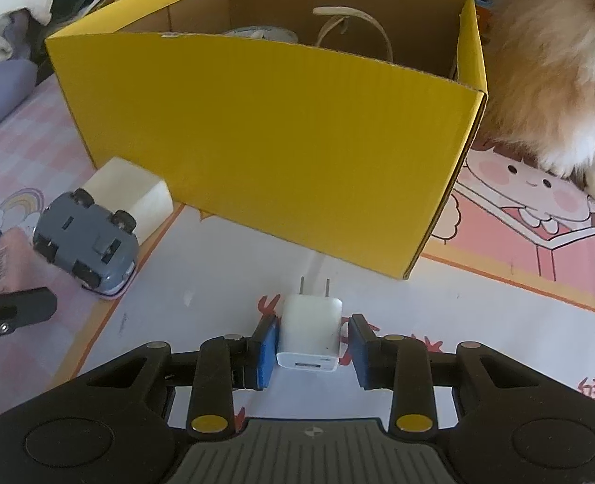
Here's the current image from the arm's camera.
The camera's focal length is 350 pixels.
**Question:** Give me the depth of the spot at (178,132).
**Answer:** The camera is 16.5 cm from the spot at (178,132).

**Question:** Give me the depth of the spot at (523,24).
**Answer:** The camera is 19.4 cm from the spot at (523,24).

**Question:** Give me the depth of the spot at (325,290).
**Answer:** The camera is 18.4 cm from the spot at (325,290).

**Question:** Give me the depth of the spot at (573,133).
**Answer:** The camera is 20.3 cm from the spot at (573,133).

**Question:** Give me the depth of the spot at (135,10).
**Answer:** The camera is 19.7 cm from the spot at (135,10).

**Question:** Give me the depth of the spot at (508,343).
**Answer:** The camera is 16.4 cm from the spot at (508,343).

